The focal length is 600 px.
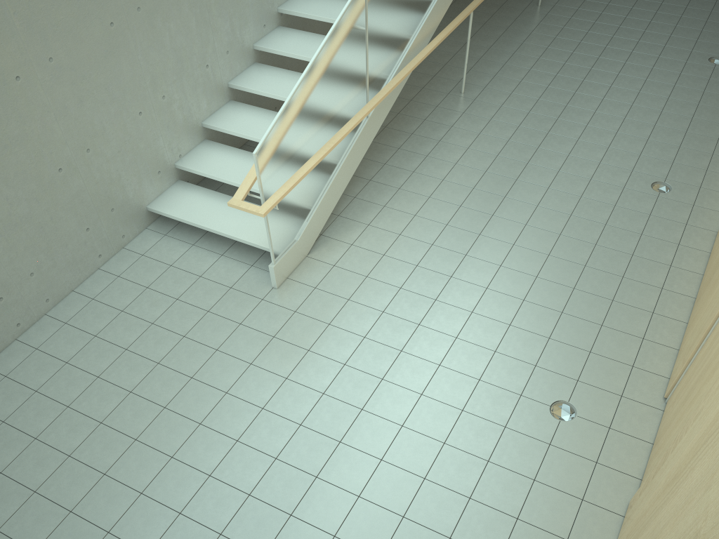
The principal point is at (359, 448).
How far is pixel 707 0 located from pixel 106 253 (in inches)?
344

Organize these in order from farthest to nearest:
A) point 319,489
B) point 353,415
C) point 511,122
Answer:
point 511,122 > point 353,415 > point 319,489

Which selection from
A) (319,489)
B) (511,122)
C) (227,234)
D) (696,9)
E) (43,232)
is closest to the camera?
(319,489)

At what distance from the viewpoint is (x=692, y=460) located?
104 inches

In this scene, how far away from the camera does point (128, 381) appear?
4515mm

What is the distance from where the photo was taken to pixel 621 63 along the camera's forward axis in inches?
283

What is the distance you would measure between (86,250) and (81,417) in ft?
5.47

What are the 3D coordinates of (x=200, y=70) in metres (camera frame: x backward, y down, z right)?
(-5.44, -3.44, -1.45)

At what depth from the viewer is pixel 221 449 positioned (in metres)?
4.14

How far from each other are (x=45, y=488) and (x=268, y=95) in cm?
420

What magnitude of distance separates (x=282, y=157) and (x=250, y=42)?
2.37 metres

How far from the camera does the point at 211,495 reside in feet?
12.9

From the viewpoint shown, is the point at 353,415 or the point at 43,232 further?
the point at 43,232

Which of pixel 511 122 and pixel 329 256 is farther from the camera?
pixel 511 122

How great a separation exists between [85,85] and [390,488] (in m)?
3.80

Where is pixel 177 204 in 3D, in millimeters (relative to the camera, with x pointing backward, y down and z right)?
(-5489, -2241, -1670)

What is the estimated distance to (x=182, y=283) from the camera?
5126 mm

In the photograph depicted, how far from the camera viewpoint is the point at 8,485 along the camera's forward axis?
4.02 meters

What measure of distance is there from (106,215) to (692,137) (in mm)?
5898

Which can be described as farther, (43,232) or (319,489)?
(43,232)

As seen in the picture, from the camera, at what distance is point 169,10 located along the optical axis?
16.1ft

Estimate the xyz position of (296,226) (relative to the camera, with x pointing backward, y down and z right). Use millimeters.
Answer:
(-4989, -1854, -526)

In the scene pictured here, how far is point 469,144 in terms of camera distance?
20.5ft
